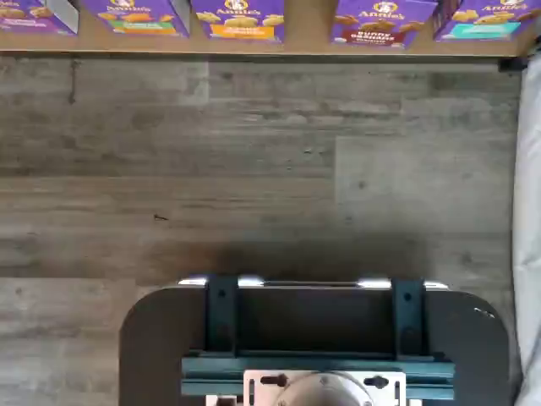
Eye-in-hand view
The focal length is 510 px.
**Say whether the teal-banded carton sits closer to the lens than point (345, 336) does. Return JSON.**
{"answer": false}

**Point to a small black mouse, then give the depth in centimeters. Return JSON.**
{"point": null, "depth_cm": null}

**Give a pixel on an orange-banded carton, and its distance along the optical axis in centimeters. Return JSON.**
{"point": [240, 19], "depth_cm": 81.4}

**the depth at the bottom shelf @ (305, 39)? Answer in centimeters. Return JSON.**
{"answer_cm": 92.4}

